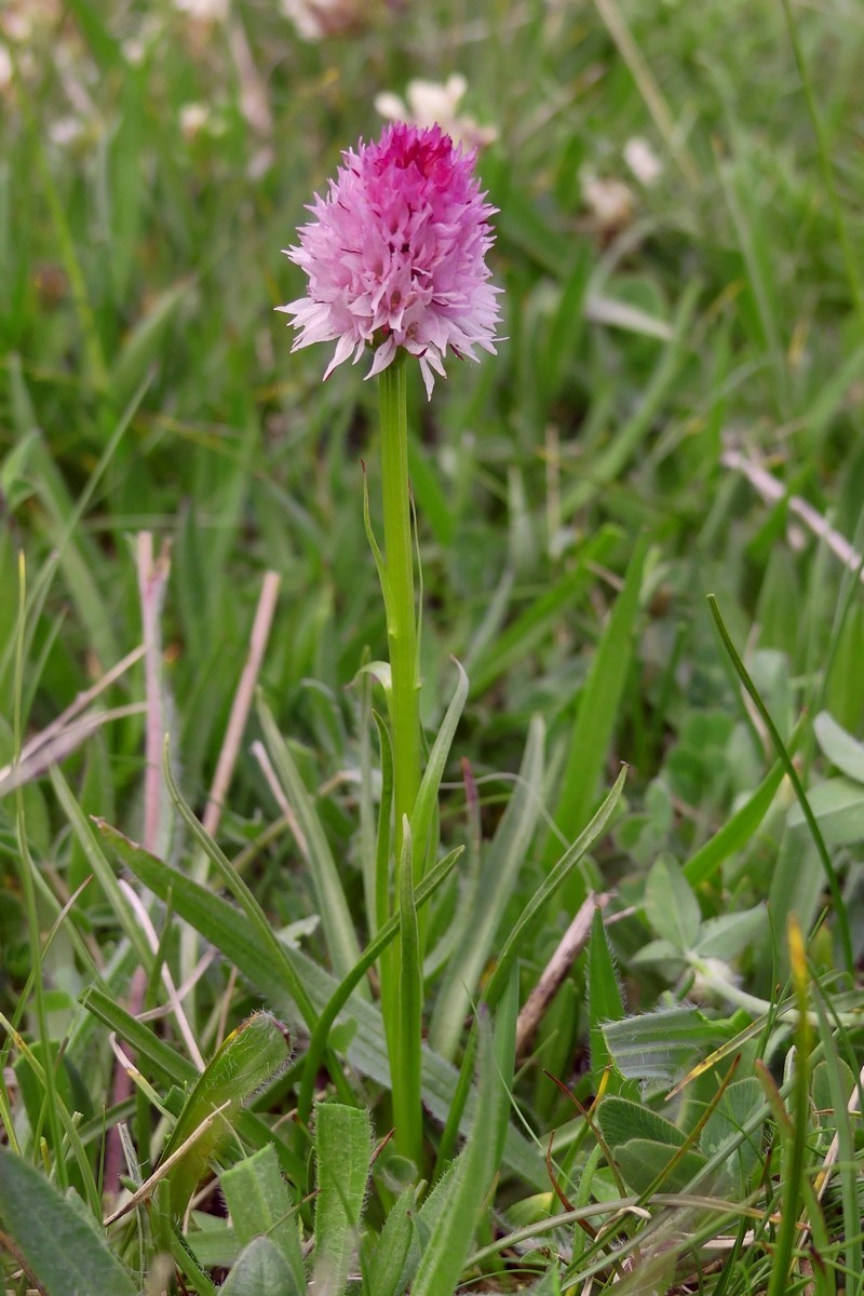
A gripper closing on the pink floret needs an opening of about 2.4 centimeters.
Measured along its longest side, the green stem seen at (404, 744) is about 10.0 centimeters.
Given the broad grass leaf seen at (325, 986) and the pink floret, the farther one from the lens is the broad grass leaf.
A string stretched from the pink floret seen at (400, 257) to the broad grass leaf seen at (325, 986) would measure 10.5 centimeters.
